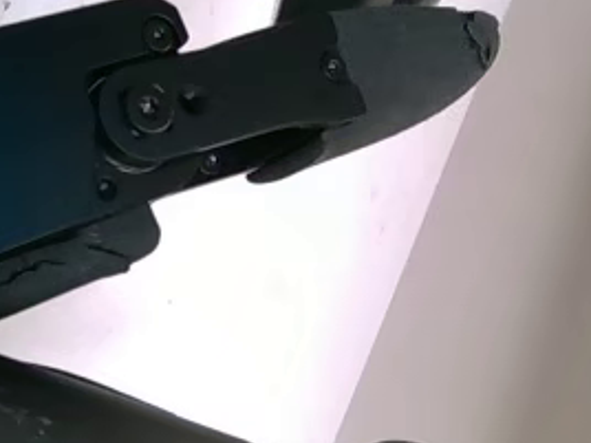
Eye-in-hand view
Query: Estimate the camera's range to pixel column 206, row 404. Answer in centimeters. Digits only.
Result: 45.6
Query: Pick the nearer of pixel column 523, row 181 and pixel column 58, row 441.
Result: pixel column 58, row 441
Query: How far are pixel column 206, row 404 and pixel column 58, row 441 from each other? Answer in centimeters. Digits only.
Result: 39.5
Query: Which is closer: pixel column 301, row 197, pixel column 78, row 51?
Result: pixel column 78, row 51
Query: Estimate the distance between the camera and pixel column 272, row 362. Answer in centimeters. Digits only.
Result: 52.5
Query: What's the range from the camera to pixel column 272, row 375? Answer in centimeters. Digits only.
Result: 53.1
